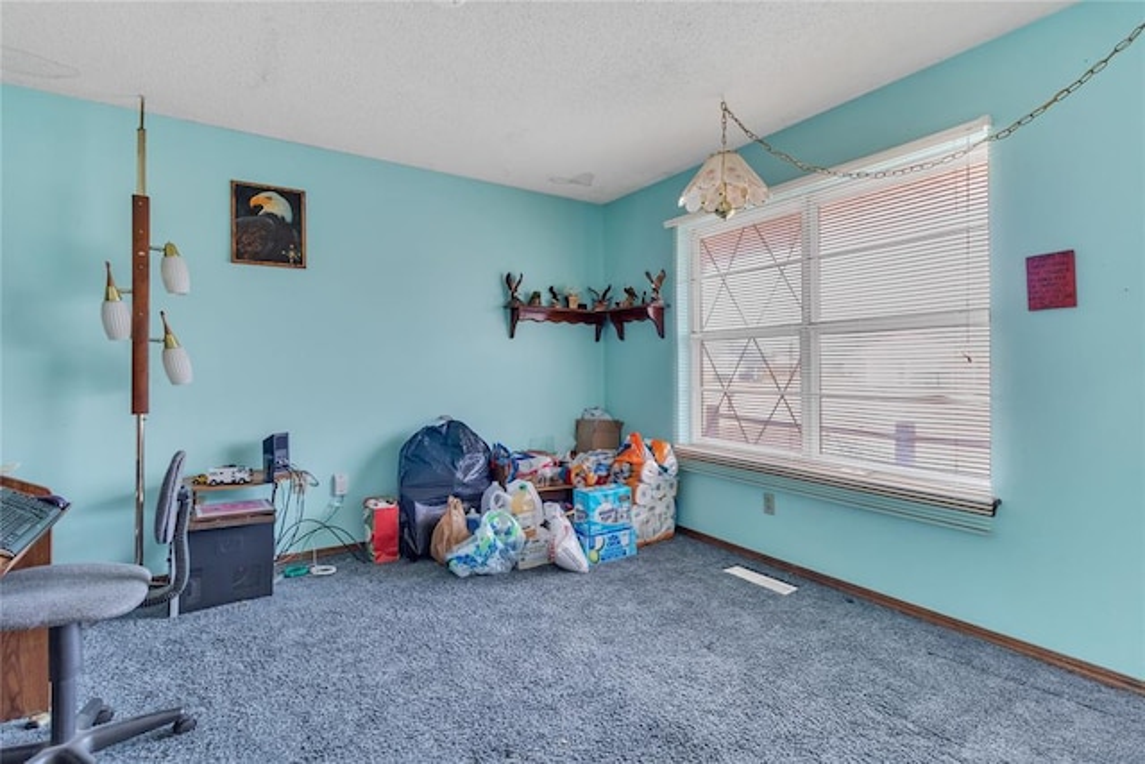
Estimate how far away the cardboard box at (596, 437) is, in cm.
435.4
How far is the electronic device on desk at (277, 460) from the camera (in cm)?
307.7
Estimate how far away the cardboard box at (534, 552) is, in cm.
321.3
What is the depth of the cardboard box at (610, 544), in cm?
337.1
